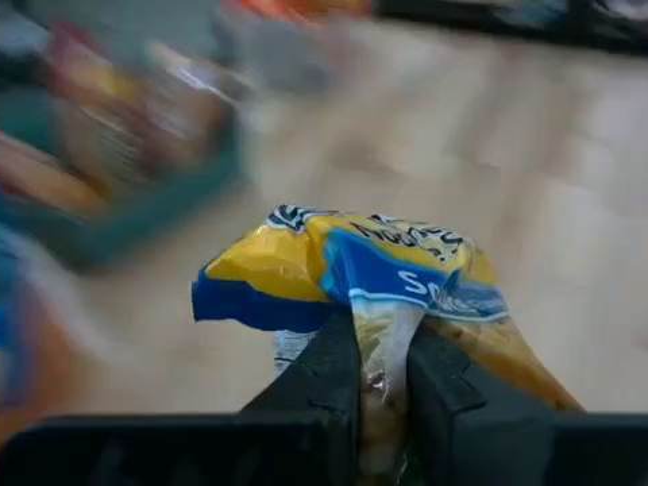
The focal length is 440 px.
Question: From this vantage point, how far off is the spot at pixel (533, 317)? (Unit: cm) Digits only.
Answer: 27.0

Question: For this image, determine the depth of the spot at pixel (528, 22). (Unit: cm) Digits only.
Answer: 54.9

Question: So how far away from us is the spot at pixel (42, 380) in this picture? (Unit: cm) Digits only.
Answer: 25.5

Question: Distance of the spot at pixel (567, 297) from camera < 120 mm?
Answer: nope

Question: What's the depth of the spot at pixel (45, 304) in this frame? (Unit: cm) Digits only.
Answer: 29.5

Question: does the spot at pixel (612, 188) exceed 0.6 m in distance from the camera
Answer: nope

